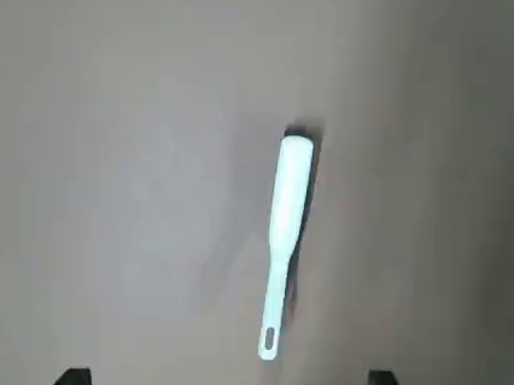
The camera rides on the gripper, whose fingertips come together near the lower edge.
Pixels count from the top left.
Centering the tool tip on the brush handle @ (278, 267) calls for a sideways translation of 26 mm right.
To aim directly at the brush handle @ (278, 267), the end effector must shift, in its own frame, down.
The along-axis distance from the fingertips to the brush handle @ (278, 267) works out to 425 mm.
